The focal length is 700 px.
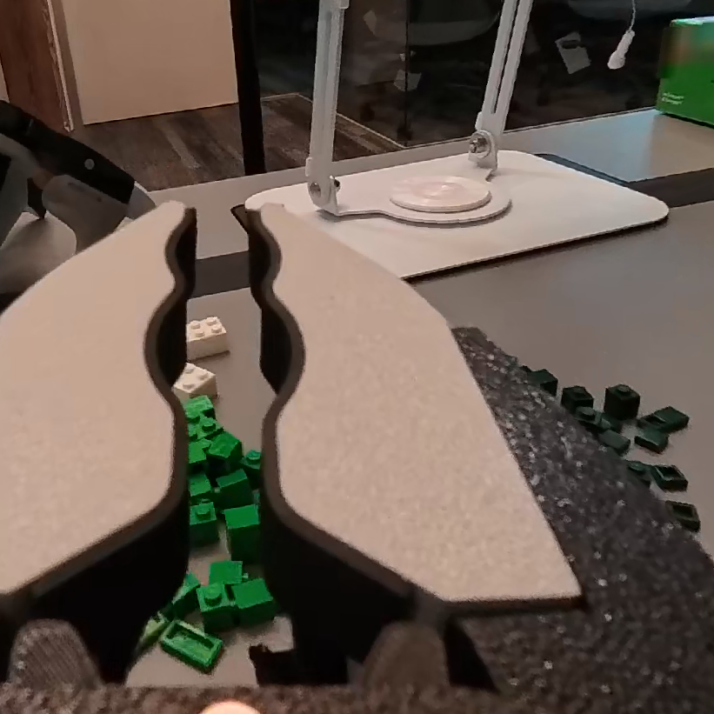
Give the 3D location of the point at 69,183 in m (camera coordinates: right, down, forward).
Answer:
(-0.161, -0.098, 0.354)

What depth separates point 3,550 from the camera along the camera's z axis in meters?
0.07

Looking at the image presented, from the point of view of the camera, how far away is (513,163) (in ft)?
1.75

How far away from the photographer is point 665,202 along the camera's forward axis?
0.47 metres

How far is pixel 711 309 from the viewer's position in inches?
13.98

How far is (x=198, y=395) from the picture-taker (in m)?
0.28

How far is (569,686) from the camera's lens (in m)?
0.07

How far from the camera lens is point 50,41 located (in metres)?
2.03

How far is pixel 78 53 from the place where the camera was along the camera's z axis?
3275mm

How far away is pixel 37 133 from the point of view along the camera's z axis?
322mm
